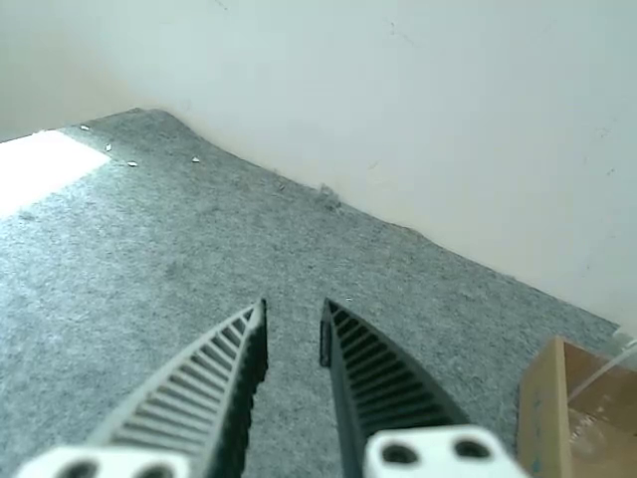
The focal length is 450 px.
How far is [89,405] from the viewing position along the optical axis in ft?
0.733

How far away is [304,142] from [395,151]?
0.103 meters

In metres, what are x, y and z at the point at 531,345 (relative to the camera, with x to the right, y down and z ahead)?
(0.151, 0.072, 0.317)

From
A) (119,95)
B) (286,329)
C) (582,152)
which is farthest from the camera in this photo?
(119,95)

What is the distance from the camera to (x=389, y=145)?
0.446 metres

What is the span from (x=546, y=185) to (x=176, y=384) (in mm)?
409

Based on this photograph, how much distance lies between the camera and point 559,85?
373mm

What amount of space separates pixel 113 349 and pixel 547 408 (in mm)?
237

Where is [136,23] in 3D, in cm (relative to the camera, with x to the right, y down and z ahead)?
(-20.3, -24.7, 50.8)

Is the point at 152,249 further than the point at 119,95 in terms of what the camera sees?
No

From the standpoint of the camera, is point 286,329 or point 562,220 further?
point 562,220

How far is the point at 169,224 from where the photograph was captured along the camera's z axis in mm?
336

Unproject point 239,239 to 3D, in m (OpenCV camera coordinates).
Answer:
(-0.058, -0.002, 0.338)

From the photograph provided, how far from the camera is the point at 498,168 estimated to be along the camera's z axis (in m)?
0.422

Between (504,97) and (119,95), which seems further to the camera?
(119,95)

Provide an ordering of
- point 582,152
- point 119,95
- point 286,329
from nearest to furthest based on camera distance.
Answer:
1. point 286,329
2. point 582,152
3. point 119,95

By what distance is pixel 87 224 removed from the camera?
318 millimetres

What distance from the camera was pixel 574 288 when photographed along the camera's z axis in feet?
1.403

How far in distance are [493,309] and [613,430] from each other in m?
0.104

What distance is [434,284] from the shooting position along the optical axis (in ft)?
1.129

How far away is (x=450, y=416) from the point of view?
82 mm

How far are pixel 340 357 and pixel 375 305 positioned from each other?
0.219 m

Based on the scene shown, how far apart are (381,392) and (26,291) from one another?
0.835 feet
